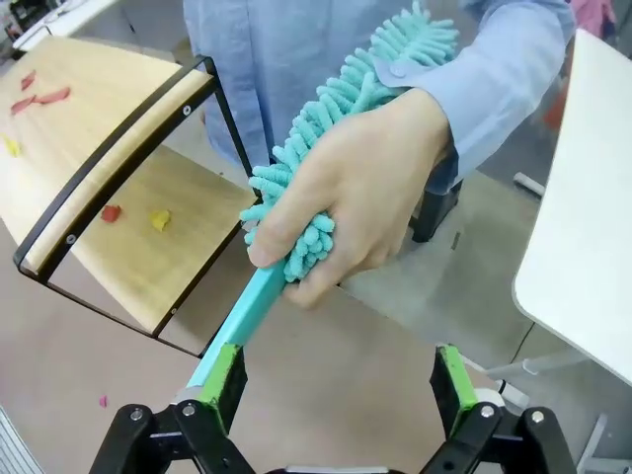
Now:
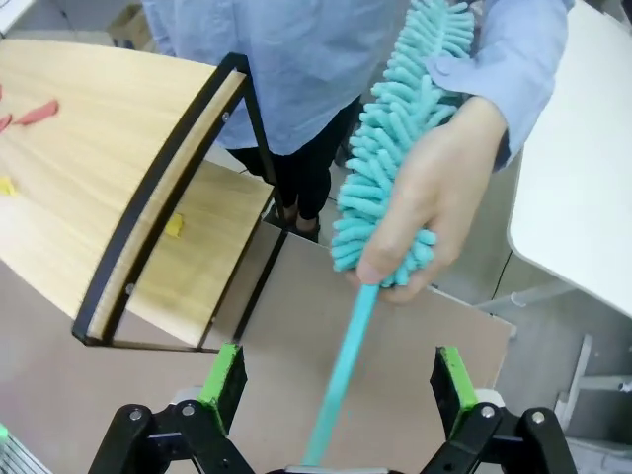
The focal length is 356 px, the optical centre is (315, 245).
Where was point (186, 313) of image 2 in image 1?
[151, 301]
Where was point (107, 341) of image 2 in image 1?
[43, 279]
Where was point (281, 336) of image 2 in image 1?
[253, 352]
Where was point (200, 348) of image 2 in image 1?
[157, 336]
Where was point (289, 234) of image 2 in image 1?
hidden
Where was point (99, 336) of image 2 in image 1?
[35, 270]
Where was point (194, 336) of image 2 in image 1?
[150, 321]
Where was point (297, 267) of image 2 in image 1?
hidden
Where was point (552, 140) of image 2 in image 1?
[574, 195]
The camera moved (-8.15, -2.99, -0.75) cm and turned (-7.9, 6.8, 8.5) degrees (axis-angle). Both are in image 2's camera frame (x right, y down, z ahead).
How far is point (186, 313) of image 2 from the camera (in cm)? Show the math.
In image 1: (151, 301)
Lens distortion: too large to triangulate
Depth by eye ≈ 35.9 cm
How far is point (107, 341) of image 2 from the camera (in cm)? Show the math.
In image 1: (43, 279)
Lens distortion: too large to triangulate
Depth by eye ≈ 18.1 cm
